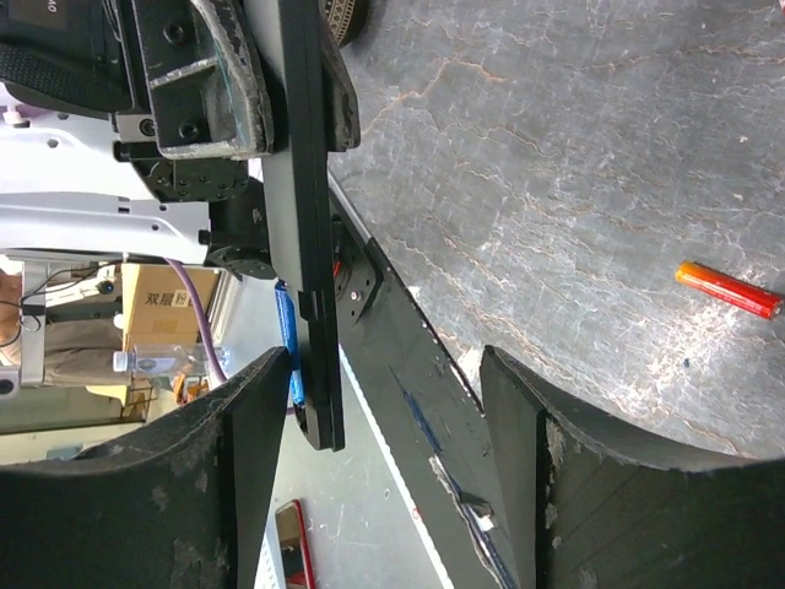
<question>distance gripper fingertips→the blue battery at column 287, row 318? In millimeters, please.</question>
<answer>The blue battery at column 287, row 318 is located 31 millimeters from the end effector's fingertips.</answer>
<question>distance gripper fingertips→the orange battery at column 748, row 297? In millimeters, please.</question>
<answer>The orange battery at column 748, row 297 is located 166 millimeters from the end effector's fingertips.</answer>
